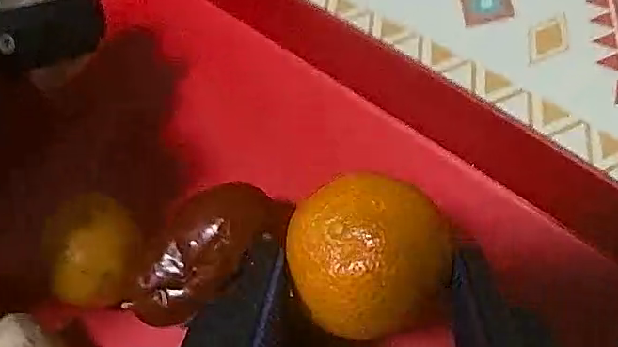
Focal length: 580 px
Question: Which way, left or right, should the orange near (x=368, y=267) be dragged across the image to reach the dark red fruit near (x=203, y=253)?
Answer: left

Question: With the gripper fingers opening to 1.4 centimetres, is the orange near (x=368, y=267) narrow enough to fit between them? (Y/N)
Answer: N

